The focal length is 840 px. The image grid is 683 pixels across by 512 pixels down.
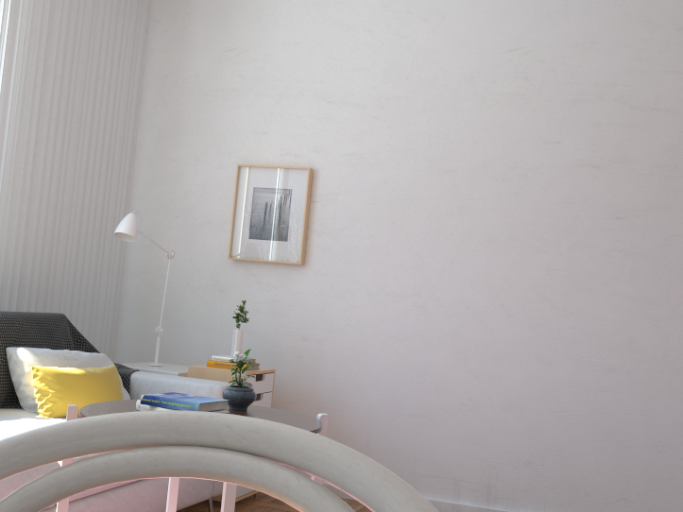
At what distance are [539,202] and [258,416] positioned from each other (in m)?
2.34

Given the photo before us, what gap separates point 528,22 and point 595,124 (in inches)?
25.2

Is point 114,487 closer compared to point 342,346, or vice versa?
point 114,487

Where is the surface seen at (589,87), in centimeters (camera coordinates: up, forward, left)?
(84, 412, -124)

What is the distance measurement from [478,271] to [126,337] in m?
2.06

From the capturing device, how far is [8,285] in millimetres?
3953

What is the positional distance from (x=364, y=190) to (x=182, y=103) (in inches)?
48.2

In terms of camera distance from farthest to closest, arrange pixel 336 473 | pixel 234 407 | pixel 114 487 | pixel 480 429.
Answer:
pixel 480 429, pixel 114 487, pixel 234 407, pixel 336 473

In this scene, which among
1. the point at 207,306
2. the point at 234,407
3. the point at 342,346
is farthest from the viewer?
the point at 207,306

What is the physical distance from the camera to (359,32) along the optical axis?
456cm

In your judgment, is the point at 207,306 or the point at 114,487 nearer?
the point at 114,487

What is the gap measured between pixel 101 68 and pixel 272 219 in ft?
3.86

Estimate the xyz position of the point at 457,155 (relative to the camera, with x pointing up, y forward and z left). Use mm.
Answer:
(521, 4318, -602)

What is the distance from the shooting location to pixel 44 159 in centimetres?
411

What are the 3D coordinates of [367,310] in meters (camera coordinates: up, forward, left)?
(-0.29, 4.40, -0.14)

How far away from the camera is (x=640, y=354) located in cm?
393

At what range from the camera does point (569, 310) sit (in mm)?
4058

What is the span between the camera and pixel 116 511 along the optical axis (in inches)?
118

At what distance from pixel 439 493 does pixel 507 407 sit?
1.84 ft

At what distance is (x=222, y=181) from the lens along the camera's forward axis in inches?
187

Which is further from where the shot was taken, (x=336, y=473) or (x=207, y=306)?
(x=207, y=306)

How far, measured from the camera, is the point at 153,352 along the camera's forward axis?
4803 millimetres

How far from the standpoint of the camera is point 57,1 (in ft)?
13.6
